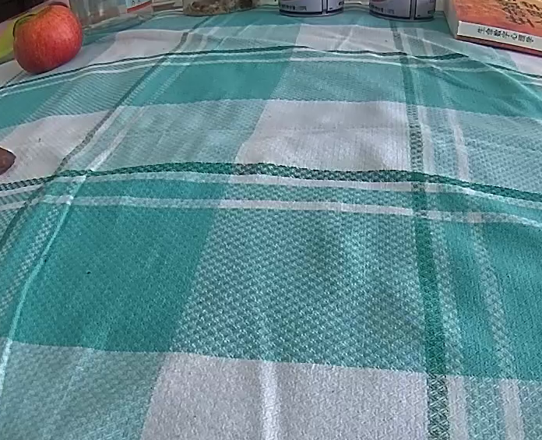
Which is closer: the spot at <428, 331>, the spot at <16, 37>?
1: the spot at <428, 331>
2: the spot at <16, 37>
1: the spot at <428, 331>
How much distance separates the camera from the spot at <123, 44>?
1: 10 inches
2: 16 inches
2: 16 inches
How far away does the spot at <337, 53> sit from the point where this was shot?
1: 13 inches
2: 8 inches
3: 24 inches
1: 13 inches
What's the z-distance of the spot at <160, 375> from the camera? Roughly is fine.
5 inches
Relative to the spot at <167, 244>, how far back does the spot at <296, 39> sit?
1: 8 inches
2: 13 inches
1: 8 inches
